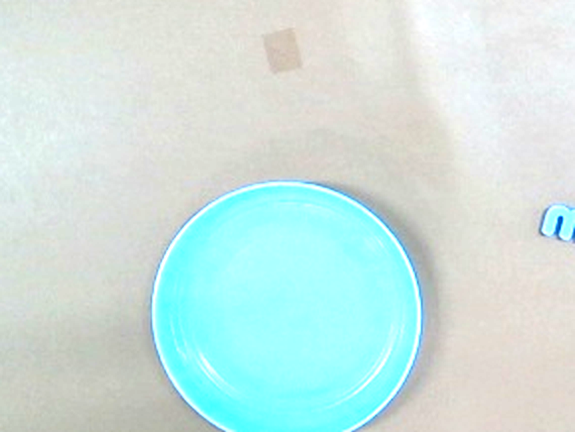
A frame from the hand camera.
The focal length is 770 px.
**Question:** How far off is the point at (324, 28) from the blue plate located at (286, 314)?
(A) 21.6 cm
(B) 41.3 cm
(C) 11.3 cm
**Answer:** (A) 21.6 cm

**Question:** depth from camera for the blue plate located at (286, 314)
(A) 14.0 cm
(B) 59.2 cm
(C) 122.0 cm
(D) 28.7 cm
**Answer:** (B) 59.2 cm

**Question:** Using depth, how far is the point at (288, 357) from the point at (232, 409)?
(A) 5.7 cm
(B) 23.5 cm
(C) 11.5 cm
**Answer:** (A) 5.7 cm

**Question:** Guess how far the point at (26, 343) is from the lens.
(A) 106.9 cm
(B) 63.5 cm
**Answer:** (B) 63.5 cm

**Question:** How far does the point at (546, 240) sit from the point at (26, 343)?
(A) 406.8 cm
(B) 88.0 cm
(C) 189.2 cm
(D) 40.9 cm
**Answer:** (D) 40.9 cm

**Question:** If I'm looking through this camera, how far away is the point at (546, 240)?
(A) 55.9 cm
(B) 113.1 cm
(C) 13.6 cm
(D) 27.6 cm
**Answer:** (A) 55.9 cm

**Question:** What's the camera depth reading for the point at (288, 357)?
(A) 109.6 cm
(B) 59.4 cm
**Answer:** (B) 59.4 cm

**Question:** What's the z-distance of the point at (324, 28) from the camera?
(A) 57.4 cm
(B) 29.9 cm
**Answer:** (A) 57.4 cm

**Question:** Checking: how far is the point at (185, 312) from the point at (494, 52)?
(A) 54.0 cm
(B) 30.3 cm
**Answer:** (B) 30.3 cm

